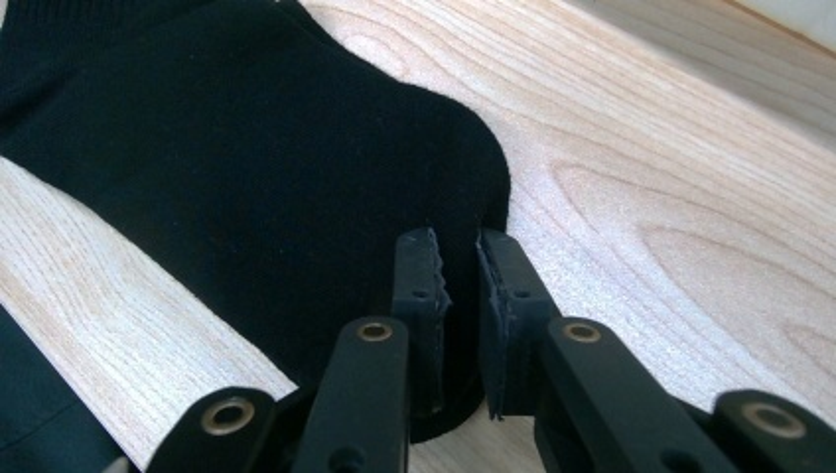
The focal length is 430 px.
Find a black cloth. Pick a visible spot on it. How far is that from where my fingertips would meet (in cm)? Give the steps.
Where the fingertips would meet: at (451, 261), depth ~ 11.2 cm
Black cloth: at (253, 152), depth ~ 11.5 cm
Forward = object depth - fingertip depth = 11.5 - 11.2 = 0.3 cm
Right of the fingertips ~ -5.3 cm
Down from the fingertips ~ -2.9 cm
Straight-line distance = sqrt(forward**2 + right**2 + down**2) = sqrt(0.3**2 + (-5.3)**2 + (-2.9)**2) = 6.0 cm
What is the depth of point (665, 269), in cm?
11.0
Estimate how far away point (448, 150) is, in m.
0.104
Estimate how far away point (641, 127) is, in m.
0.119
